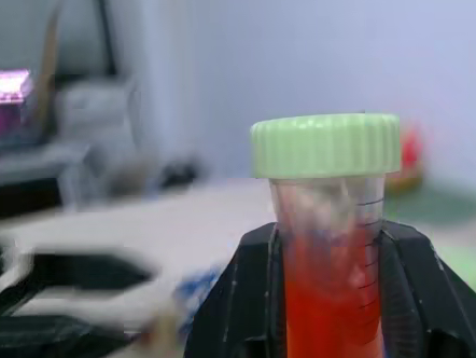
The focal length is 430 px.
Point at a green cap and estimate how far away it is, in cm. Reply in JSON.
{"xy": [319, 146], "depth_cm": 8.0}
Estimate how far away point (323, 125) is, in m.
0.080
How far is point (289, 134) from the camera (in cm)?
8.1
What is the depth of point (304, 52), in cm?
89.8
